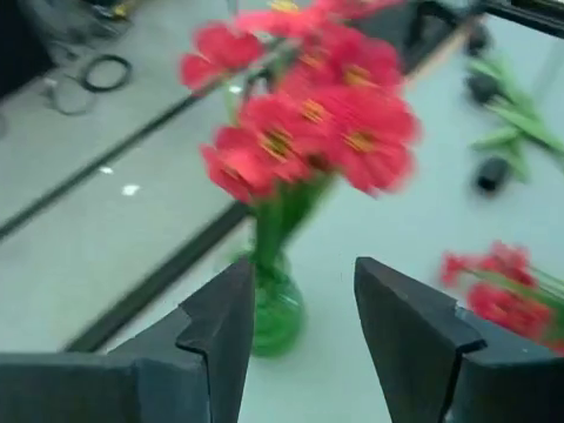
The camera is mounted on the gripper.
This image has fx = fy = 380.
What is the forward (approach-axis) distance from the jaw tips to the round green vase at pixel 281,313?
about 166 mm
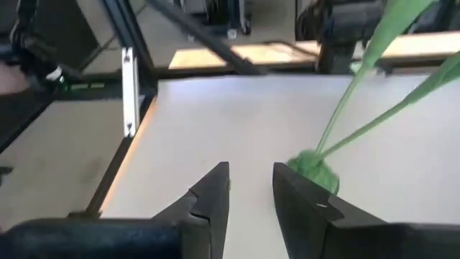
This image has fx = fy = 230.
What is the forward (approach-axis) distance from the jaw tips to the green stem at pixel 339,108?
about 262 mm
